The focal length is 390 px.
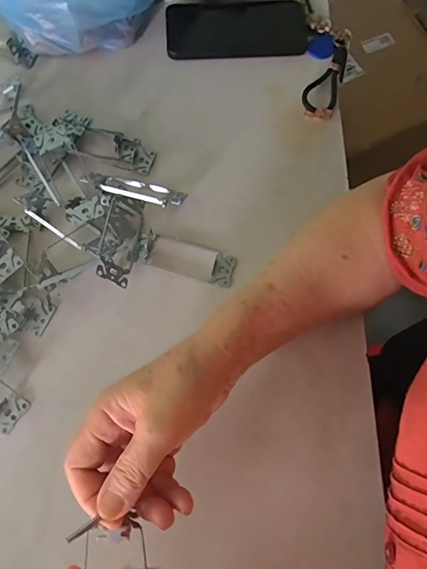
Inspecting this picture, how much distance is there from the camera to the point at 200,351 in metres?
0.27

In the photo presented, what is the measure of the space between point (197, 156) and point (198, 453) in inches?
12.03

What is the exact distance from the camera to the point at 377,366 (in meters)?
0.52

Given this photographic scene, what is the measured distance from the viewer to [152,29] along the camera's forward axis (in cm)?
47.7

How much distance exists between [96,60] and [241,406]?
0.42 metres

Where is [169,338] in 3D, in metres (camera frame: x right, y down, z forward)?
(-0.043, 0.053, 0.383)

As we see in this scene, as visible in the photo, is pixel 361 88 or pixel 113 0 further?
pixel 361 88

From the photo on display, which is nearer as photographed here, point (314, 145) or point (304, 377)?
point (304, 377)

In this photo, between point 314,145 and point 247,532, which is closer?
point 247,532

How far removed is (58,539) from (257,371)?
0.715ft

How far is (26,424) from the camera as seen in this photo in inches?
13.54

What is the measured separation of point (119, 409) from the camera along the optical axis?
26.2cm

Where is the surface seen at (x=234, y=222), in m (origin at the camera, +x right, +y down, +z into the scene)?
(0.021, -0.064, 0.412)

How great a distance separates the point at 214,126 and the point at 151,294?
0.683 ft

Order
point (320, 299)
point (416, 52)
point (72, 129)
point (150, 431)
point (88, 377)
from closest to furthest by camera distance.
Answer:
point (150, 431), point (320, 299), point (88, 377), point (72, 129), point (416, 52)

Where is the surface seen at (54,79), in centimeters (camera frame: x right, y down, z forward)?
(-18.5, -23.8, 46.1)

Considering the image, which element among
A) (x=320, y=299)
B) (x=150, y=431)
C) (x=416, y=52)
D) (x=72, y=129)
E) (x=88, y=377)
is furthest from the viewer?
(x=416, y=52)

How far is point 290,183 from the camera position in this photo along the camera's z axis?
0.43 meters

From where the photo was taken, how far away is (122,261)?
39.3 centimetres

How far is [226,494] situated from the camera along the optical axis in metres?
0.33

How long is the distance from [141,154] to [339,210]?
0.22 metres

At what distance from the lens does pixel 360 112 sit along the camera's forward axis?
3.272 feet

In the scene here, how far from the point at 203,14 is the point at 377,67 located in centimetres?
59.8
